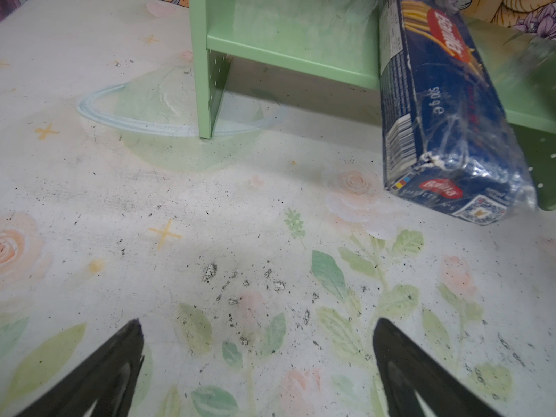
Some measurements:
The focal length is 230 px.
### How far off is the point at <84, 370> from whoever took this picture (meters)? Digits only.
0.065

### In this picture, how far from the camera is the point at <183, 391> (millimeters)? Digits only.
177

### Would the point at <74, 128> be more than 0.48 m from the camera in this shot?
no

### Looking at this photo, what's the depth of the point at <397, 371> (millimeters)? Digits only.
87

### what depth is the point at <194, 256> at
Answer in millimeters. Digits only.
224

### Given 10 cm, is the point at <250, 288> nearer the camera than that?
no

